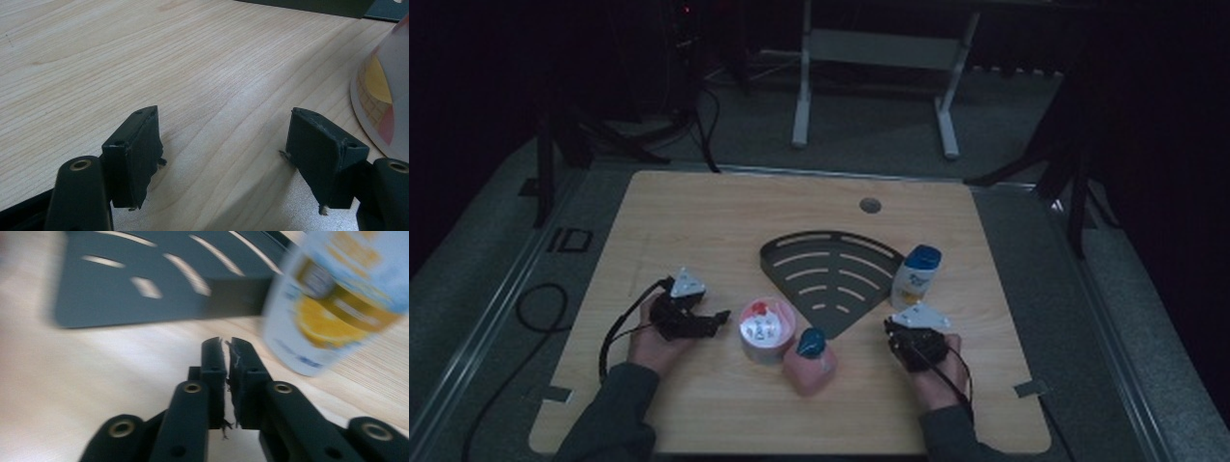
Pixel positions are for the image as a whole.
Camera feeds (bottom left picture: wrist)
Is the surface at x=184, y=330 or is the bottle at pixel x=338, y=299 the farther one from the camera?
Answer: Given the surface at x=184, y=330 and the bottle at pixel x=338, y=299, the farther one from the lens is the surface at x=184, y=330.
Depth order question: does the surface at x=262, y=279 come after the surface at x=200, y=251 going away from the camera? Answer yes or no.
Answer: No
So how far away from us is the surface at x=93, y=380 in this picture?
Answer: The distance from the camera to the surface at x=93, y=380 is 4.7 inches.
